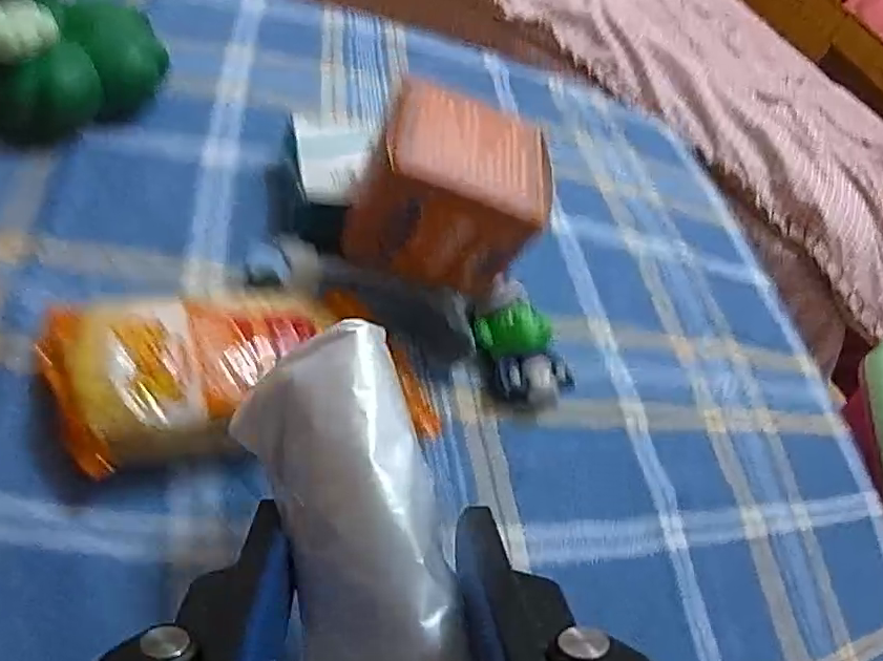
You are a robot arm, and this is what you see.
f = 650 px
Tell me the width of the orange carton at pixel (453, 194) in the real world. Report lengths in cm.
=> Approx. 5.2 cm.
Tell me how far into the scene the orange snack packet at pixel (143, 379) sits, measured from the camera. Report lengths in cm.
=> Approx. 14.5 cm.
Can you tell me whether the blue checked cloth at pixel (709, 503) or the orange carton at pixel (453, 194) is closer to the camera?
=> The orange carton.
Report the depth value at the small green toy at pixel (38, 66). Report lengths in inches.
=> Approx. 7.5 in.
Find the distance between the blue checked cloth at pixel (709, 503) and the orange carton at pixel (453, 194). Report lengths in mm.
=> Approx. 148 mm.
